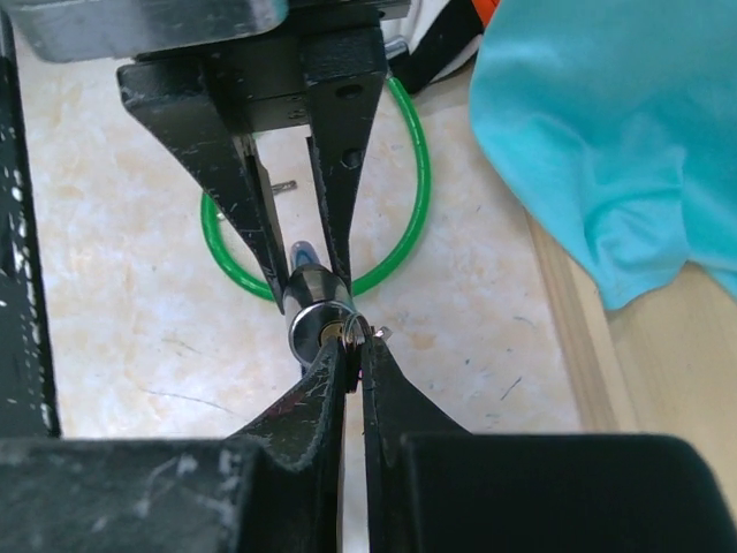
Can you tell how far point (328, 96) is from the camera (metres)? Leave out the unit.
0.132
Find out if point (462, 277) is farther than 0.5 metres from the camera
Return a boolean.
false
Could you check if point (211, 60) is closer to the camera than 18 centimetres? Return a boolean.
true
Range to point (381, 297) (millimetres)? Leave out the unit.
403
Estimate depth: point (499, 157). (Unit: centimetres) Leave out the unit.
38.7
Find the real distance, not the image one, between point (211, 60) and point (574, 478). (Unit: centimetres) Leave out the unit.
13.2
